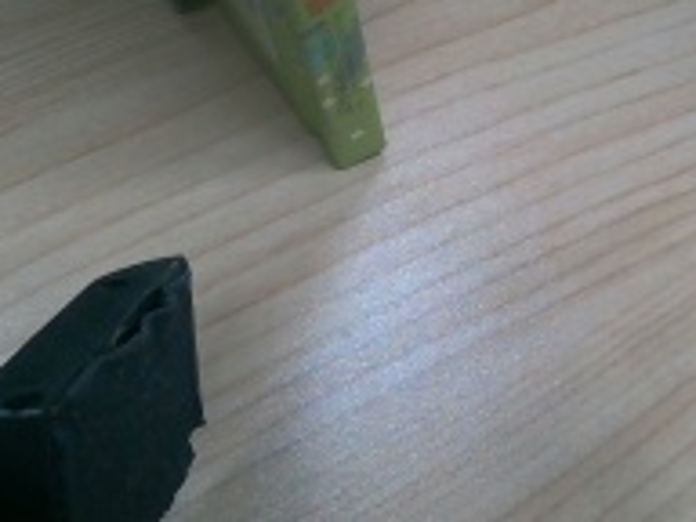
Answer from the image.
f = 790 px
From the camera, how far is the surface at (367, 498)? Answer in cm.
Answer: Around 11.1 centimeters.
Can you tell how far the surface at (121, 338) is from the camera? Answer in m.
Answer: Approximately 0.077 meters.
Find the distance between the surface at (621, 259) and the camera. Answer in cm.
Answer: The camera is 13.7 centimeters from the surface at (621, 259).
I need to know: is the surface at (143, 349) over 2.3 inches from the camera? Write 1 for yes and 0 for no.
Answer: 1
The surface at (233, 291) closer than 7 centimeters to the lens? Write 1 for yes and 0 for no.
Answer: 0
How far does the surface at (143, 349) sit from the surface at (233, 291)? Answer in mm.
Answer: That's roughly 51 millimeters.
